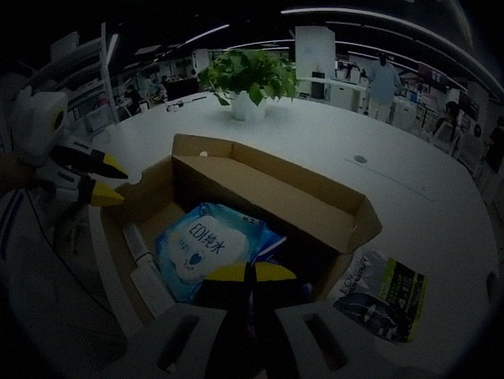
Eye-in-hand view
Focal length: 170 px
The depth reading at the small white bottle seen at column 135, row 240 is 21.0 cm.
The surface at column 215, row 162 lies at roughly 31.0 cm from the camera.
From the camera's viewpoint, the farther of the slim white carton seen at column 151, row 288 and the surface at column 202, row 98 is the surface at column 202, row 98.
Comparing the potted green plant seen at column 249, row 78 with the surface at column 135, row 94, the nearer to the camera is the potted green plant seen at column 249, row 78.
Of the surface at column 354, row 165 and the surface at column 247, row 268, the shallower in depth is the surface at column 247, row 268.
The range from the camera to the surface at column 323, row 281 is 11.9 cm.
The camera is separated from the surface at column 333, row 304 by 15.8 cm.
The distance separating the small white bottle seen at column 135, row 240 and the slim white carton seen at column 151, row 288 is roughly 11.4 cm.
